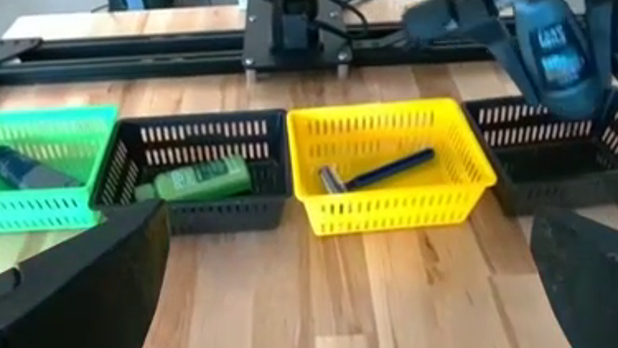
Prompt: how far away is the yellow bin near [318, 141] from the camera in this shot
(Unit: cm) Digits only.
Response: 49.1

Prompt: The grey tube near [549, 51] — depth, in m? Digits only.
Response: 0.356

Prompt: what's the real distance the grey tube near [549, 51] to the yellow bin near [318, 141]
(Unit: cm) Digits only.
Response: 21.1

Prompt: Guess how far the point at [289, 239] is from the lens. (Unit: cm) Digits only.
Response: 44.3

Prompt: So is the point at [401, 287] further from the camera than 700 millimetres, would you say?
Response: No.

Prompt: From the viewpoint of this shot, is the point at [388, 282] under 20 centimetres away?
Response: No.

